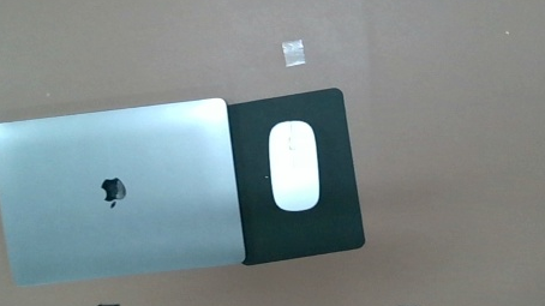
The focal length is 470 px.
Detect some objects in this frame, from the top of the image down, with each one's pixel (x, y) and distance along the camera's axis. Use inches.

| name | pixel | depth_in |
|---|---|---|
| silver tape piece | [293, 51] | 22.7 |
| white computer mouse | [294, 180] | 23.1 |
| black mouse pad | [270, 233] | 23.3 |

